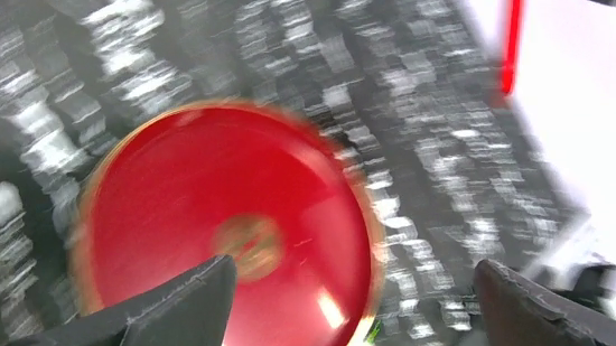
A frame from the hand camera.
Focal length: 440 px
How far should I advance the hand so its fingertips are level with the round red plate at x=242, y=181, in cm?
23.8 centimetres
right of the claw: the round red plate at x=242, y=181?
no
